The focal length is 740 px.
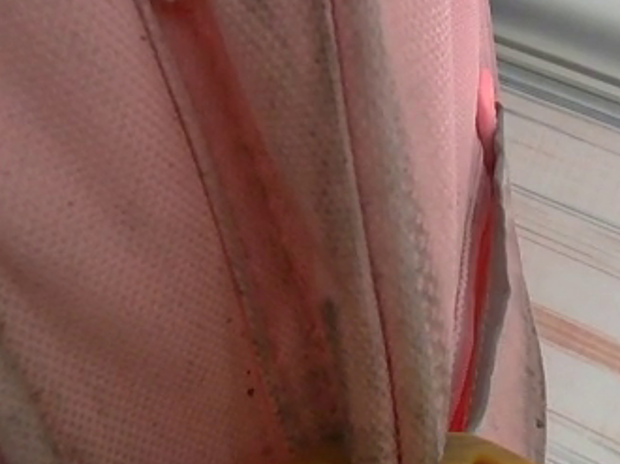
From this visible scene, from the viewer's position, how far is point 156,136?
0.256ft

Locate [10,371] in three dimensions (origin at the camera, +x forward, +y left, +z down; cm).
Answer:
(7.8, 3.0, 1.4)

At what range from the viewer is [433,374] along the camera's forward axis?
2.96 inches

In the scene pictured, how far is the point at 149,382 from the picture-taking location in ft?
0.275

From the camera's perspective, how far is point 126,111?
3.00 inches

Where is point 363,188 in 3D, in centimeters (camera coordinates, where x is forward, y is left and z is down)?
(7.4, -0.6, -0.4)

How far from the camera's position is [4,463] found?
0.266 feet

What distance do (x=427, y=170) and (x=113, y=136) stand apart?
0.032 metres

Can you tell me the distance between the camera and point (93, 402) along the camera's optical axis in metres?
0.082

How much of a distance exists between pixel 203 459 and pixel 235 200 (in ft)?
0.102

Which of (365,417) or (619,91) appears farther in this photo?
(619,91)

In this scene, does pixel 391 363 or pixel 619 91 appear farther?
pixel 619 91

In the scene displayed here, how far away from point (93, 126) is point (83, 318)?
0.020 m

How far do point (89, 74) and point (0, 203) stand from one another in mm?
15

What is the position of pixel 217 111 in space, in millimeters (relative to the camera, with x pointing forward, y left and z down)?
(80, 10, -13)

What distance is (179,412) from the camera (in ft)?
0.283

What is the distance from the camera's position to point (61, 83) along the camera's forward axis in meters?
0.074

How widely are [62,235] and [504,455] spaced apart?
0.175 feet

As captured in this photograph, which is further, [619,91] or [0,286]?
[619,91]

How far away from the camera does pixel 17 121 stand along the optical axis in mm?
73

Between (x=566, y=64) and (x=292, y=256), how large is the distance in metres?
0.737
